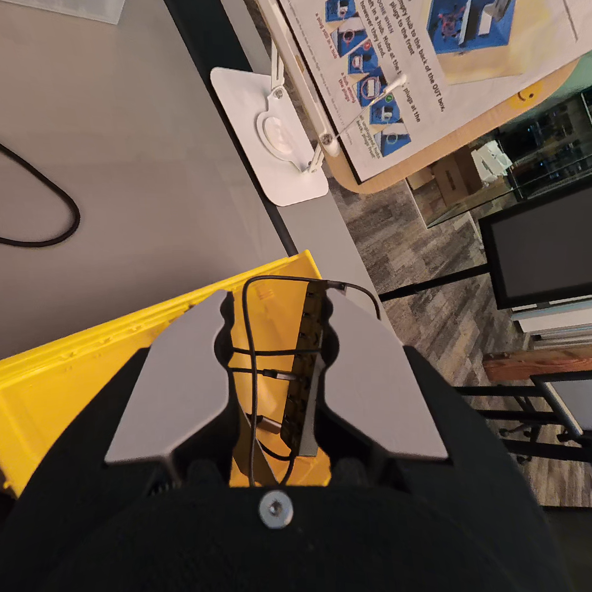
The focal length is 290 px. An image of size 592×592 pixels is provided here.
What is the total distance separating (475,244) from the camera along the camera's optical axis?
3443 mm

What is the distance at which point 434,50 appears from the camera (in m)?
0.30

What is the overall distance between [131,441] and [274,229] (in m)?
0.40

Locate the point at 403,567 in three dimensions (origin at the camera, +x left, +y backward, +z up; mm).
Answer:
(-16, -43, -41)

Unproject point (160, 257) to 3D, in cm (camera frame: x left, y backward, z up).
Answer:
(15.5, -31.8, 4.3)

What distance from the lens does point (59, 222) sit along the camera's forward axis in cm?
26.3

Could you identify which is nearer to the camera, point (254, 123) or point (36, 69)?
point (36, 69)

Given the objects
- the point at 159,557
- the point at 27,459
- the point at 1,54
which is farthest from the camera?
the point at 1,54

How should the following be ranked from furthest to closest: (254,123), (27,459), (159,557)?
(254,123), (27,459), (159,557)

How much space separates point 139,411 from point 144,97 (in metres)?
0.42

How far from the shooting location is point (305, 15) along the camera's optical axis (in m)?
0.33

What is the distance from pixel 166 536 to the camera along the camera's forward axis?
0.04 meters

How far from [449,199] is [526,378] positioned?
1805 mm

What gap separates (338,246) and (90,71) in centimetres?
41.0

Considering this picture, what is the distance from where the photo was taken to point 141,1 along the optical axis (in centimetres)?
39.0

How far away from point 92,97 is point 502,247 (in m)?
0.87

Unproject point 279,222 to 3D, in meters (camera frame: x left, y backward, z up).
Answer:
(0.028, -0.456, 0.114)

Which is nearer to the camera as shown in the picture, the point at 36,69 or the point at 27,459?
the point at 27,459

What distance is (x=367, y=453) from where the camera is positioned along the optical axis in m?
0.06

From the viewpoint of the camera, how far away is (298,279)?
30.5 centimetres

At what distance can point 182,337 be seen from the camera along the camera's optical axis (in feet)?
0.31

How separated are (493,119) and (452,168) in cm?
317.5

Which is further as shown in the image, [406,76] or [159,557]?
[406,76]
